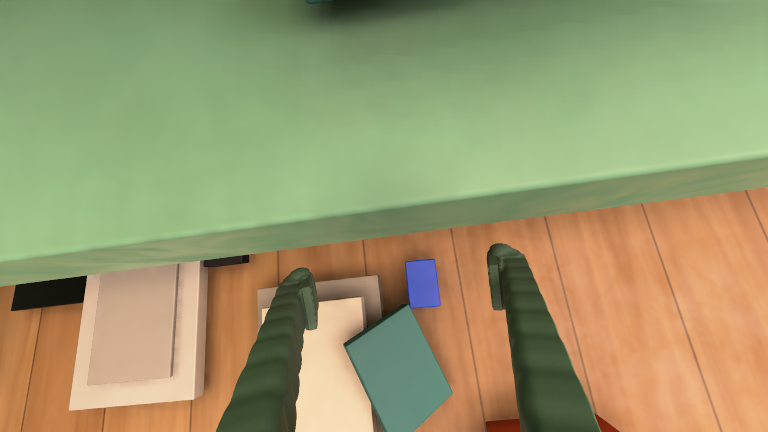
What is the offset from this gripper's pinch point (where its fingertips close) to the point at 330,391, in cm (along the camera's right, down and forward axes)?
(-7.6, 15.2, 8.7)

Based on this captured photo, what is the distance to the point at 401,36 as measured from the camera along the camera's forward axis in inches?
3.34

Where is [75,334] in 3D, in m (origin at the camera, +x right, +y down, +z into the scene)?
(-0.470, 0.181, 0.411)

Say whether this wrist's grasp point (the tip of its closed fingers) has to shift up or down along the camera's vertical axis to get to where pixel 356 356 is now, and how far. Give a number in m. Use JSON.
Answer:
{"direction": "down", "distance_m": 0.102}

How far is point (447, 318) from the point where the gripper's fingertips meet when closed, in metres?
0.175

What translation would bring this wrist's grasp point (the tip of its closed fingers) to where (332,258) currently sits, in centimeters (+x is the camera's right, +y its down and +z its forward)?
(-8.9, 1.0, 16.9)

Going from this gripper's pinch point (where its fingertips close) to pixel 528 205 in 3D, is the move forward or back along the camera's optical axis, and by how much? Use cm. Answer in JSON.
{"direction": "back", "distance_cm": 13.7}

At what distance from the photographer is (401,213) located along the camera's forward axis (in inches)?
3.17

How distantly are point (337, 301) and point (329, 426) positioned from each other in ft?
0.446

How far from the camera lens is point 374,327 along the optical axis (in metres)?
0.314

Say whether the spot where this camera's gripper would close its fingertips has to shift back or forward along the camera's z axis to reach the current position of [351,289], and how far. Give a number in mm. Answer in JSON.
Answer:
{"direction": "forward", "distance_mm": 132}

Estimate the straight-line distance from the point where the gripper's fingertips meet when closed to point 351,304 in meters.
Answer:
0.132

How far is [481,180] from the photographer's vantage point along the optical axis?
72 mm

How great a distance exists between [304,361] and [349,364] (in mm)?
55

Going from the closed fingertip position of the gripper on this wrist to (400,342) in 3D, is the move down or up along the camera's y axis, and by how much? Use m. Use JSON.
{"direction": "down", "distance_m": 0.097}

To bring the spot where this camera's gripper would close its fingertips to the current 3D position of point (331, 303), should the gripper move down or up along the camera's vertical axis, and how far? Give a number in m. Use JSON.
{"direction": "down", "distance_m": 0.056}

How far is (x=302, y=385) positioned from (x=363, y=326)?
0.321 ft

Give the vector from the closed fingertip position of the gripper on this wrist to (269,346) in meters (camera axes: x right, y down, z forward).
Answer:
(-0.065, 0.006, -0.105)

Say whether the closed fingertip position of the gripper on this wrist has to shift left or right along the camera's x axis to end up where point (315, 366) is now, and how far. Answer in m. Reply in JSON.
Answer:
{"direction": "left", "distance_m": 0.095}

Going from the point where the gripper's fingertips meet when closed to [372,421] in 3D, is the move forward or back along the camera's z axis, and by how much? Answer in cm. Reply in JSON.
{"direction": "forward", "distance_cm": 7.6}
